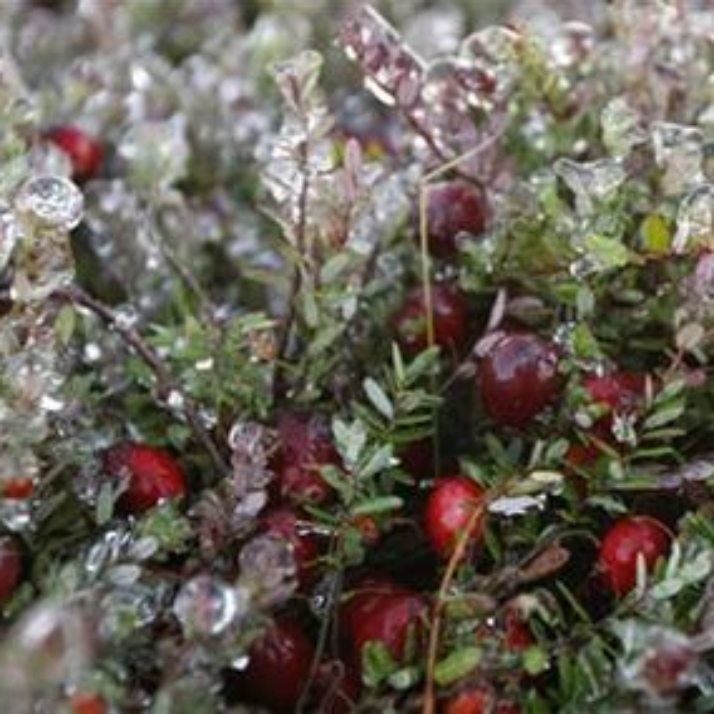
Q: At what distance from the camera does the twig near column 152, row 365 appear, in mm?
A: about 465 mm
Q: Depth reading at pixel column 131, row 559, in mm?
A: about 422 mm
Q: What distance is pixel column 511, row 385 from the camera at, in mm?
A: about 446 mm
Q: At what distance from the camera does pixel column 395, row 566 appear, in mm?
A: about 464 mm
